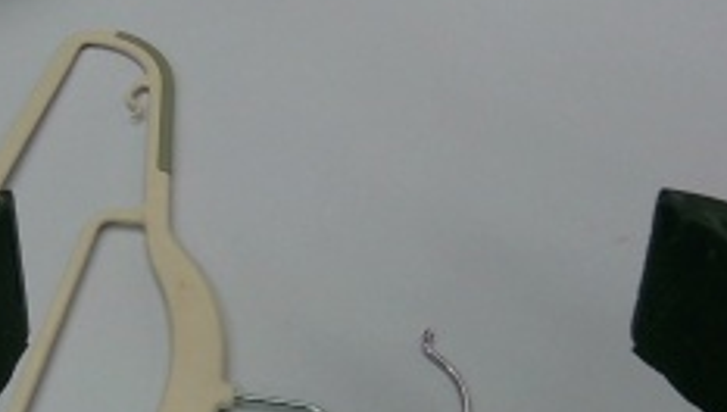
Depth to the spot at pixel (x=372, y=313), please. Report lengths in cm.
About 25.5 centimeters.
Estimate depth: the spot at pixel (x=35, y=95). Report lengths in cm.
About 32.6 centimeters.
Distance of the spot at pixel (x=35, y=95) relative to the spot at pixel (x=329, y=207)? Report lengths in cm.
About 16.7 centimeters.
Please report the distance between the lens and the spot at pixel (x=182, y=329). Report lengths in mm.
About 241 millimeters.
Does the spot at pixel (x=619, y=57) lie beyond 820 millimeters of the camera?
No.
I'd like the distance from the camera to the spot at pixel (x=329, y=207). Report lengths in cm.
About 28.8 centimeters.
